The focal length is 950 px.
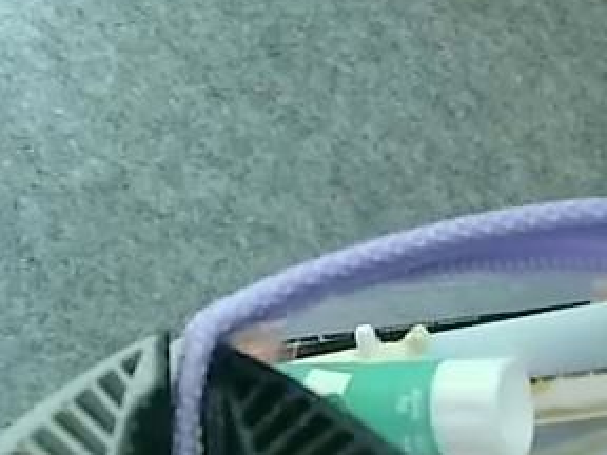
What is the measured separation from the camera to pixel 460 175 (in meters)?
0.403

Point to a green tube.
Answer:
(390, 407)

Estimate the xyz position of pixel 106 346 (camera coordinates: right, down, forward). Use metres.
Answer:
(-0.065, 0.039, 0.310)

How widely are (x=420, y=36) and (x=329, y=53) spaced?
0.161ft

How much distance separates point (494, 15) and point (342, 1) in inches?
3.11

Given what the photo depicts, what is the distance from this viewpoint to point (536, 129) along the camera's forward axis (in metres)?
0.432

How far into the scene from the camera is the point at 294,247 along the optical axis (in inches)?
13.96

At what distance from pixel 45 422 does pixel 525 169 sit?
0.339 meters

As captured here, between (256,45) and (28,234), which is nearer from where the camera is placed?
(28,234)

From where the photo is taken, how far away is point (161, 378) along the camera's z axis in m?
0.126

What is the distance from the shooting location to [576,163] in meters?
0.434

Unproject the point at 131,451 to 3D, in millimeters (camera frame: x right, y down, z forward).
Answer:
(-20, 26, 110)

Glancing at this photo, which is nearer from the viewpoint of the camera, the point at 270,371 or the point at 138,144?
the point at 270,371

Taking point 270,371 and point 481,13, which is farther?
point 481,13

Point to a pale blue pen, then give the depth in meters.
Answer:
(593, 329), 0.142 meters

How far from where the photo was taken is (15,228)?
0.314 metres

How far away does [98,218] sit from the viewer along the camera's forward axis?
0.327 metres

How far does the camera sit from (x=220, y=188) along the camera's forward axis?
353 millimetres

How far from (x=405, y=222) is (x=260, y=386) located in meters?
0.262
